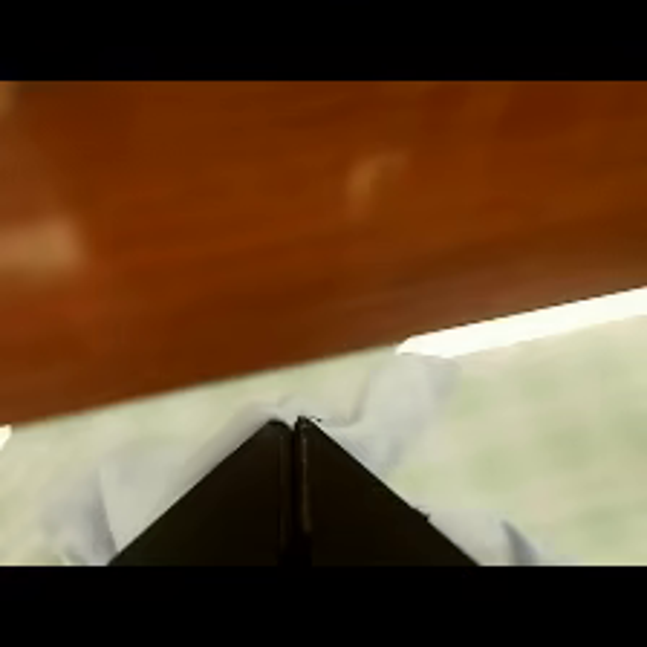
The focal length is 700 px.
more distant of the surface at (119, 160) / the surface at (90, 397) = The surface at (119, 160).
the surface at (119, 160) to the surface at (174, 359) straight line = 0.286 m.
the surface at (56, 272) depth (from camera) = 0.801 m.
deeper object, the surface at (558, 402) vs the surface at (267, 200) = The surface at (267, 200).
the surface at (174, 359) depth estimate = 0.739 m.
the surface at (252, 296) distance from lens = 0.788 m.
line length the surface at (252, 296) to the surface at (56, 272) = 0.230 m.
